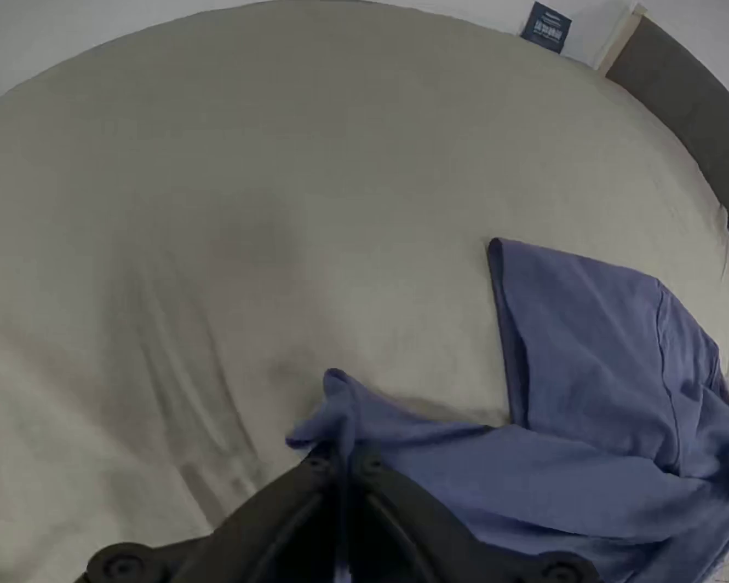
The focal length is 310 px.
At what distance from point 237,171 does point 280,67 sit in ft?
0.562

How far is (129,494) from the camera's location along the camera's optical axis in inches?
3.75

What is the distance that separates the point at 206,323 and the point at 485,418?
0.151 metres

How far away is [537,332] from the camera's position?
6.36 inches

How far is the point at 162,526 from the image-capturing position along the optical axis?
9.3 centimetres

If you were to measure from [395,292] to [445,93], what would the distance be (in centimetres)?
25.2

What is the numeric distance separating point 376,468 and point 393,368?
6.8 centimetres

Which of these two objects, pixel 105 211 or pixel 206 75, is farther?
pixel 206 75

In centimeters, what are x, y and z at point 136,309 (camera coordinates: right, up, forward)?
(-11.9, -0.7, 13.4)

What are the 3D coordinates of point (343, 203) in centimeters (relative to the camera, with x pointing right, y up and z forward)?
(-1.3, 5.4, 18.7)

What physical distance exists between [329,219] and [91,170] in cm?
20.0

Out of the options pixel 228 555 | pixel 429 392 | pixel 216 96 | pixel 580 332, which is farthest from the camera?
pixel 216 96

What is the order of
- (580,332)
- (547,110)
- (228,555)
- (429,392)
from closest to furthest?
(228,555), (429,392), (580,332), (547,110)

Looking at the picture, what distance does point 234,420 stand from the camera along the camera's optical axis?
0.406 ft

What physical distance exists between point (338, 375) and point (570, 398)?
135 mm

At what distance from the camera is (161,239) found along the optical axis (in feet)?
0.505

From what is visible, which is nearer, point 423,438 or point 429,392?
point 423,438

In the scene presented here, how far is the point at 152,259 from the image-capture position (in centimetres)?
14.8

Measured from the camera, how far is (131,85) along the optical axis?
0.751ft

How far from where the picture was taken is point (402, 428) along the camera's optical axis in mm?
125

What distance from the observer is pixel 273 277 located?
0.515ft

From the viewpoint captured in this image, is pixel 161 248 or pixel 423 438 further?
pixel 161 248

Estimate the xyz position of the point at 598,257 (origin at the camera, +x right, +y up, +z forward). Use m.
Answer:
(0.204, 0.033, 0.222)
